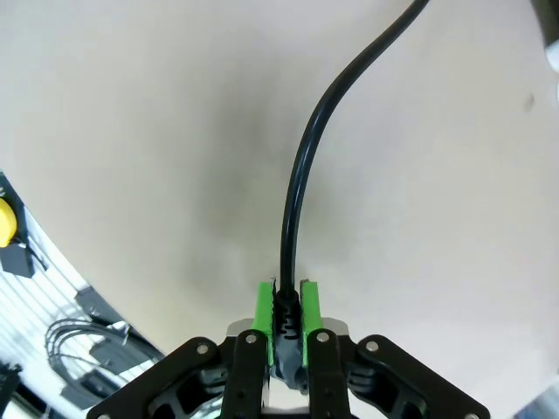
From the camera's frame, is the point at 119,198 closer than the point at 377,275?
Yes

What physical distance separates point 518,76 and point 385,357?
21.7 cm

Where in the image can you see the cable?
(299, 175)

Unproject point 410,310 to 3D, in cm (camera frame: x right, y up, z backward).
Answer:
(10.7, -7.7, -23.9)

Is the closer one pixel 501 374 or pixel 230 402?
pixel 230 402

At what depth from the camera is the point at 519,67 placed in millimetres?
165

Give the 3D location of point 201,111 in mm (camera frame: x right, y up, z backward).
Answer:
(-44, 59, -167)

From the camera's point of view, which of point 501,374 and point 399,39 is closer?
point 399,39

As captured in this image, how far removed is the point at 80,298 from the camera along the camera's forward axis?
1.175 feet

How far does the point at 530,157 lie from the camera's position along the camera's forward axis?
0.636 ft

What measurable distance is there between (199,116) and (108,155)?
6.1cm

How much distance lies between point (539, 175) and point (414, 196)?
12.9cm

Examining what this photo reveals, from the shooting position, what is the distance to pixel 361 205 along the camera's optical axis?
198 millimetres

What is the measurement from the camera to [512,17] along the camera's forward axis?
149 millimetres

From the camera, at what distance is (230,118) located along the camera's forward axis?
0.17 metres

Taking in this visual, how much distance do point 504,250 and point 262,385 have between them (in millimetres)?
248

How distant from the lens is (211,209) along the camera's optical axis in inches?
7.48

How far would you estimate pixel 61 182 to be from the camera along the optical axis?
0.17m
